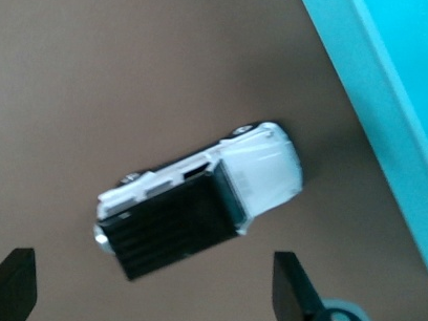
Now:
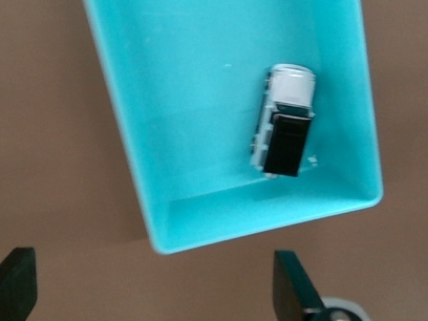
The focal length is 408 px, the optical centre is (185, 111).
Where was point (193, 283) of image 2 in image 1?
out of view
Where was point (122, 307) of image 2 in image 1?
out of view
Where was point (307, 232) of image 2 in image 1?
out of view
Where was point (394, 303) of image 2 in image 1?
out of view
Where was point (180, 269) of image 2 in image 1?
out of view
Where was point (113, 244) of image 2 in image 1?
out of view
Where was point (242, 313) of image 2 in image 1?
out of view
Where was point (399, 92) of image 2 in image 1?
out of view
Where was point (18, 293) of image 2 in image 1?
on the gripper
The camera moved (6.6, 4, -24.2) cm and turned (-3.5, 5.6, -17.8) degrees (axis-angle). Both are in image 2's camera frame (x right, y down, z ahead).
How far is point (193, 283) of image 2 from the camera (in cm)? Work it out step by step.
In image 1: out of view, so can't triangulate
Depth by eye ≈ 54.9 cm
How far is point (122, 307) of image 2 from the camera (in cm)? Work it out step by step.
In image 1: out of view, so can't triangulate
Depth by eye ≈ 55.4 cm
